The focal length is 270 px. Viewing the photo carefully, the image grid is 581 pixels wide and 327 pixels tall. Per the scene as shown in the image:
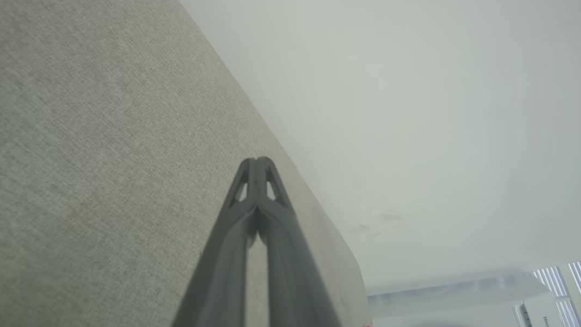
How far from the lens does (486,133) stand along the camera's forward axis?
0.68 m

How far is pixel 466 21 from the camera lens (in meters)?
0.52

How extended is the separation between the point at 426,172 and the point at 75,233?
80.4cm

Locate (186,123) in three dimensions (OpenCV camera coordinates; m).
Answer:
(-0.101, -0.039, 0.250)

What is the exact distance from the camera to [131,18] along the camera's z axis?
230mm

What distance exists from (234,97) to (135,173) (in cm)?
21.8

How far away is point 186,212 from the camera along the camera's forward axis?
0.21 meters

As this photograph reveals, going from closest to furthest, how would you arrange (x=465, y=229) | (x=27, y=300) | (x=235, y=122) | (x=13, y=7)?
(x=27, y=300)
(x=13, y=7)
(x=235, y=122)
(x=465, y=229)

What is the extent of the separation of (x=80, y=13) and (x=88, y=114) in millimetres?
88

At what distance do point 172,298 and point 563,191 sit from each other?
3.538 feet

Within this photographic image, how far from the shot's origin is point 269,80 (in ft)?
1.99

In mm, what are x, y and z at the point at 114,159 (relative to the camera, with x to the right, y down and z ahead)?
(-119, -2, 170)

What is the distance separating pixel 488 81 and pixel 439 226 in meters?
0.51

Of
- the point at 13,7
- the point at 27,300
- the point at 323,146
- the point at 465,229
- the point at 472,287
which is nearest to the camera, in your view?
the point at 27,300

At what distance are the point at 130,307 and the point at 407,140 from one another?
0.69m

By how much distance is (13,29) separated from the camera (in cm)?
13.3

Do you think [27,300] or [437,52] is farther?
[437,52]

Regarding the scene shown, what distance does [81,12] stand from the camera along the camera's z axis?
0.18 meters

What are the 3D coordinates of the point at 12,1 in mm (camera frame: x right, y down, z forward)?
(-171, -99, 136)

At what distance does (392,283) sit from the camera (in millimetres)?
1171

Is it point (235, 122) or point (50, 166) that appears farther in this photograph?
point (235, 122)

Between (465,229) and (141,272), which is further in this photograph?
(465,229)

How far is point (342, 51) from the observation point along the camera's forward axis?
1.834ft
